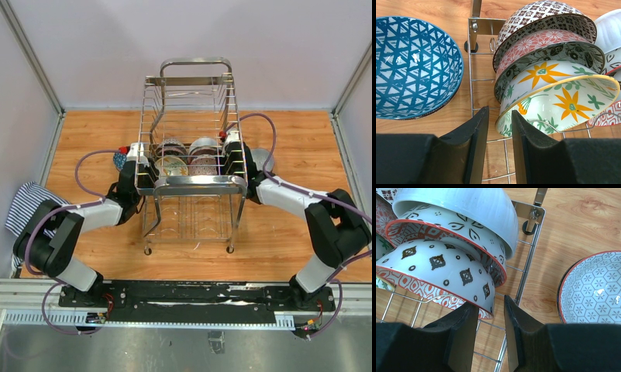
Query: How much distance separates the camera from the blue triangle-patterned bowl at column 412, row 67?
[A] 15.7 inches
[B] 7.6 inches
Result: [B]
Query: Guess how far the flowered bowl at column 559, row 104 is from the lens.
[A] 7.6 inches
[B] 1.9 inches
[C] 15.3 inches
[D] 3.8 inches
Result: [A]
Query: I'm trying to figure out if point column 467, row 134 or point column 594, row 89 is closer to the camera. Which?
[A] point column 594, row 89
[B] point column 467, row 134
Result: [B]
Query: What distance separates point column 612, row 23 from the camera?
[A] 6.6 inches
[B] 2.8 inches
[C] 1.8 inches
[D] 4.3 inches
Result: [A]
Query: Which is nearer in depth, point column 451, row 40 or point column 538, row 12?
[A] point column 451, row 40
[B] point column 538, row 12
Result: [B]
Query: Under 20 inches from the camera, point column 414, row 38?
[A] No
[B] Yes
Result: [B]
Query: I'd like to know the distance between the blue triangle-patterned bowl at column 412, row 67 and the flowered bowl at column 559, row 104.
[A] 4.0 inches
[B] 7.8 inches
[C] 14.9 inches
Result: [B]
